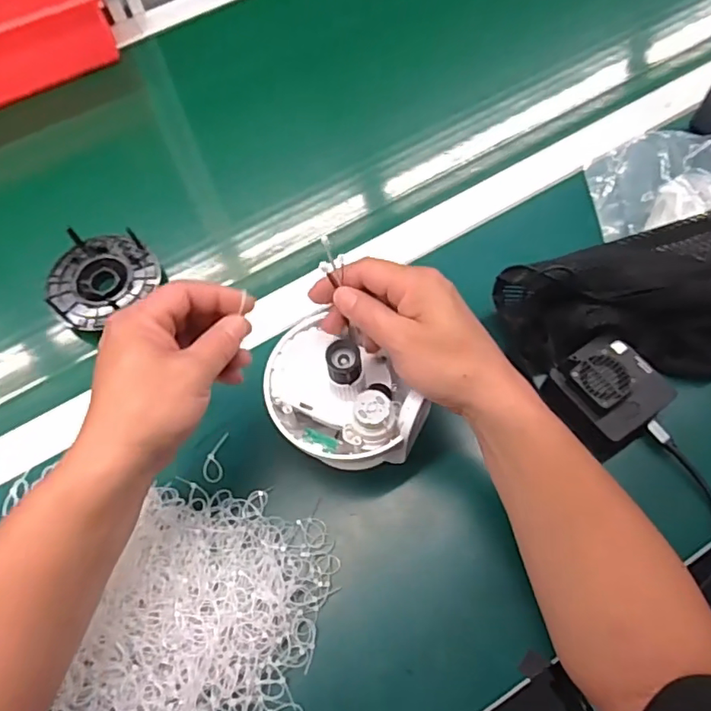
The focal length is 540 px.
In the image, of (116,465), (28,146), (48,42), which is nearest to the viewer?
(116,465)

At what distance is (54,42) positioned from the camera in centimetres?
63.7

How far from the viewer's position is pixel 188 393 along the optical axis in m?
0.320

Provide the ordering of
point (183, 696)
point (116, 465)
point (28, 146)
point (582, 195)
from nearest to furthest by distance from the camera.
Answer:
point (116, 465) < point (183, 696) < point (582, 195) < point (28, 146)

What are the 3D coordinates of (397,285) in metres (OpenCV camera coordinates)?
(0.027, -0.042, 0.347)

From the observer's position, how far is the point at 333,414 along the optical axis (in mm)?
384

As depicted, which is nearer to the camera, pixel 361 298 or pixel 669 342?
pixel 361 298

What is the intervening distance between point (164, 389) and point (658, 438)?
1.207 feet

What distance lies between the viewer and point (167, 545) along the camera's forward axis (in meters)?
0.392

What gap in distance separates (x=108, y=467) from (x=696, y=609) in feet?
1.155

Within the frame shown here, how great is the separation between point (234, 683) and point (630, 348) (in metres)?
0.392

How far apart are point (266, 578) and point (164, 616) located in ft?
0.237

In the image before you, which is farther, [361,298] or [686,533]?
[686,533]

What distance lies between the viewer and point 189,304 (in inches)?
13.83

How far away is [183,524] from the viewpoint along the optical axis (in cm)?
40.5

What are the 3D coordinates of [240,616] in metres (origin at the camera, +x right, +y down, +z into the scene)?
(-0.082, 0.187, 0.368)

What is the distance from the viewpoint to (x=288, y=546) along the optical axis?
1.312 feet

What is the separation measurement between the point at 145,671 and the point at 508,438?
0.289 metres

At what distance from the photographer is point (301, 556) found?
15.63 inches

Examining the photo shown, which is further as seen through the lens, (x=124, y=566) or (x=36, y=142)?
(x=36, y=142)

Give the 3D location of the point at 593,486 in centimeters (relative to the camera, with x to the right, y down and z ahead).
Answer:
(14.4, 8.0, 31.5)

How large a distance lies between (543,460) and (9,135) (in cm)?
71.5

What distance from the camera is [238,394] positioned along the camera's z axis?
467 millimetres
